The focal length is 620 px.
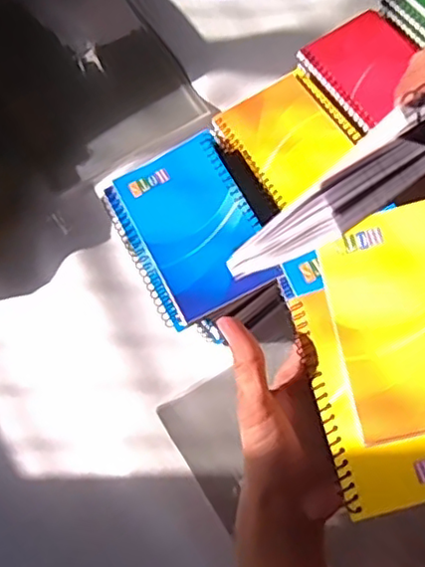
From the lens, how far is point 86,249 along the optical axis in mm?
573

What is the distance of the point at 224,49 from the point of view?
648 millimetres

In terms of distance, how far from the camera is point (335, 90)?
0.51m

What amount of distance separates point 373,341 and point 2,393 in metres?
0.33

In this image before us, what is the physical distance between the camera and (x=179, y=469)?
19.52 inches

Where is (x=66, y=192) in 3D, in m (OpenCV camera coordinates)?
(-0.132, -0.084, 0.590)

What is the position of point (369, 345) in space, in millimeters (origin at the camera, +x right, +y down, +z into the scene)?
(91, 36, 350)

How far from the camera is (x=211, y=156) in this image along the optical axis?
0.48 metres

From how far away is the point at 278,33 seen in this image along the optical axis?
643 millimetres

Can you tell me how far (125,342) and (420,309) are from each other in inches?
10.83

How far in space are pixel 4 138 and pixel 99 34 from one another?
5.99 inches

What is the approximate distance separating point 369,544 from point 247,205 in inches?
10.86

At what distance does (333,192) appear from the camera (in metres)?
0.18

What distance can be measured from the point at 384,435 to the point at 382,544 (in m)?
0.18

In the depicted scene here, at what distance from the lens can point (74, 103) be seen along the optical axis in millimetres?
644

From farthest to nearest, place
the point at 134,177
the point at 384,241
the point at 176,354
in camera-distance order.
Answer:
the point at 176,354 → the point at 134,177 → the point at 384,241

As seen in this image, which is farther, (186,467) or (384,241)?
(186,467)

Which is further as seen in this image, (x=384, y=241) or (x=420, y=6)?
(x=420, y=6)

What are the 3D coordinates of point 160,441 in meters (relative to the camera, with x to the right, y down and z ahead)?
(-0.039, 0.126, 0.506)

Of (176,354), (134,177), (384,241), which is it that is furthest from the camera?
(176,354)

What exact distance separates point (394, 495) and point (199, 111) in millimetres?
411

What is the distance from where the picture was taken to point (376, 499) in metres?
0.33
